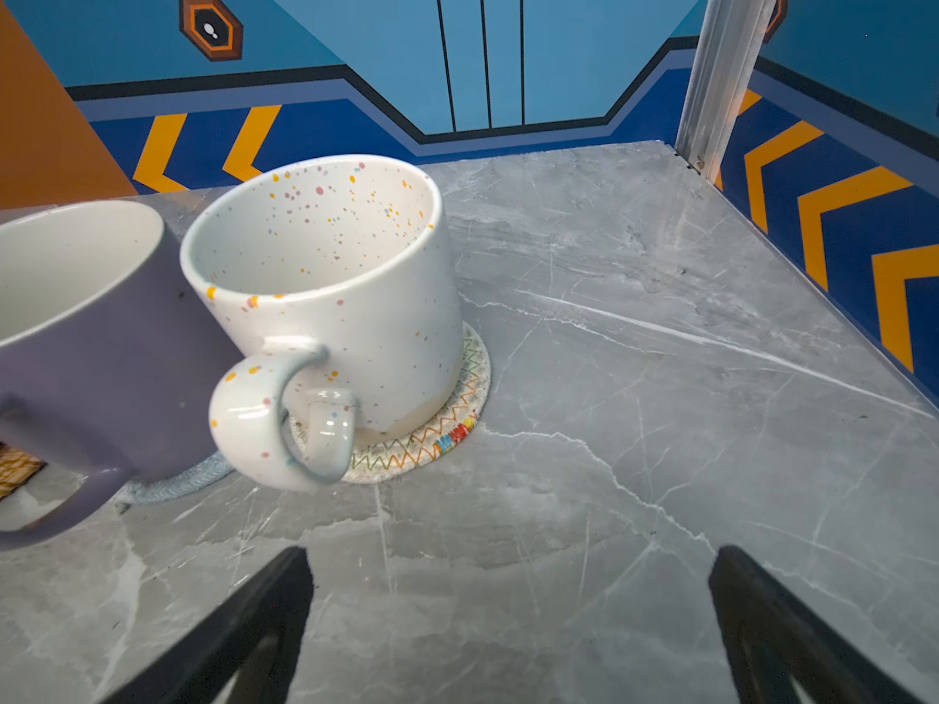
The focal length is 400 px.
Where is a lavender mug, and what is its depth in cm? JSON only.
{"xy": [97, 350], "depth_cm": 13.3}
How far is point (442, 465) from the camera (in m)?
0.19
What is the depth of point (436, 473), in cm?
18.7
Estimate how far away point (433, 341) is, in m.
0.15
